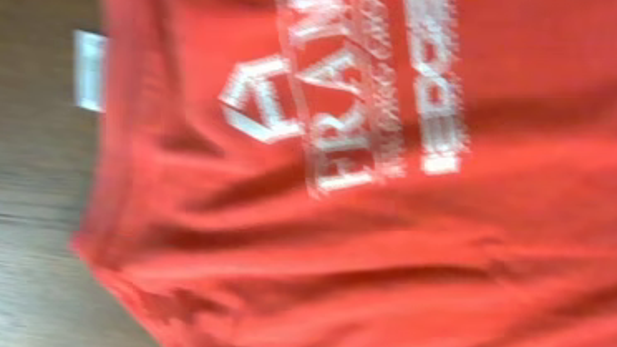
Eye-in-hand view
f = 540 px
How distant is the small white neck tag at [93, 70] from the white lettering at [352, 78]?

4.6 in

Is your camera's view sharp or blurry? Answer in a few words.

Blurry

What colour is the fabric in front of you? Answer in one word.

Red

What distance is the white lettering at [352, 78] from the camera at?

9.5 in

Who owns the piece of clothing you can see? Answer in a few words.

Can't tell from the photo

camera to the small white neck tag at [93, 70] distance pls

9.6 in

